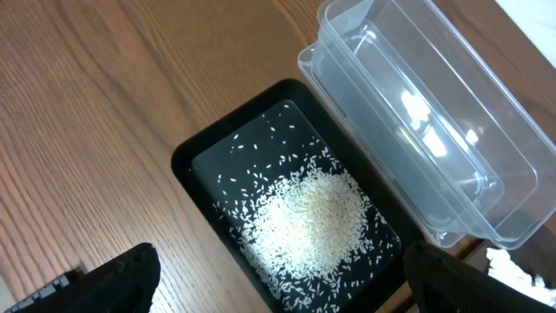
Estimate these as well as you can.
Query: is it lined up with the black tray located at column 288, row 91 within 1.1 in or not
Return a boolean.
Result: True
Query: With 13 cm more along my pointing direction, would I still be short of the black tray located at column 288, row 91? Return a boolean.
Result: True
